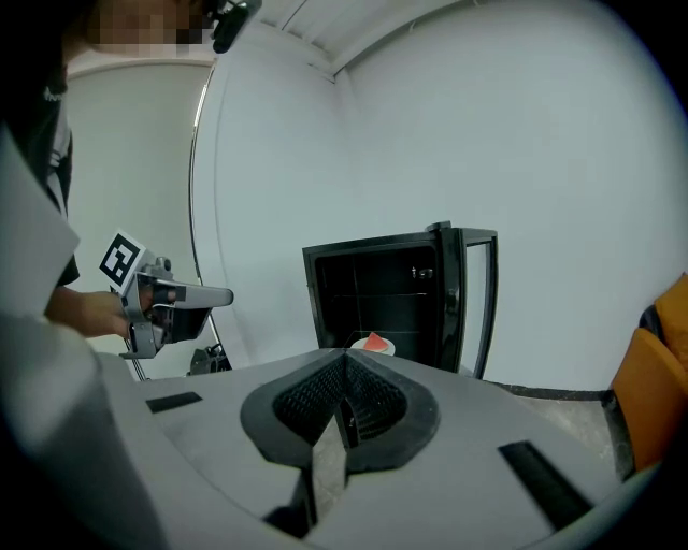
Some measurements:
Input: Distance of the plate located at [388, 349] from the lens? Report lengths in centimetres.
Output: approximately 50.0 cm
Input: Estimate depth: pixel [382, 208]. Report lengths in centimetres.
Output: approximately 103.5 cm
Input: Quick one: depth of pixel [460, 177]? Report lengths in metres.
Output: approximately 0.686 m
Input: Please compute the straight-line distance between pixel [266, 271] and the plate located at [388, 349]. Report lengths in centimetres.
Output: approximately 62.4 cm
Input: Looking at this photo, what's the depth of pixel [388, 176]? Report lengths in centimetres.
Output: approximately 95.4 cm
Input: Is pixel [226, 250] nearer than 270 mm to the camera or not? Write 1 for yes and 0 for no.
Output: 0
